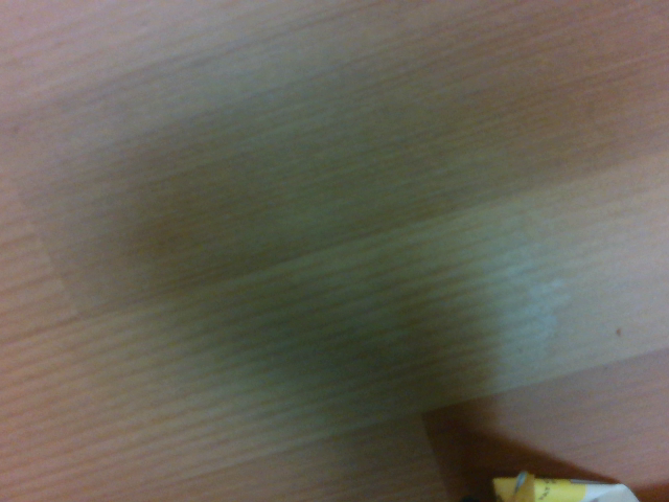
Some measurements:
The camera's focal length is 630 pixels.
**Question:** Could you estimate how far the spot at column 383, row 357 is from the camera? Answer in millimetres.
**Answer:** 137 millimetres from the camera.

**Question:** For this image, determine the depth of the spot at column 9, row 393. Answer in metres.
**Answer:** The spot at column 9, row 393 sits about 0.136 metres away.

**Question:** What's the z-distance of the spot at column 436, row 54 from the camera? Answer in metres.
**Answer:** Maybe 0.119 metres.

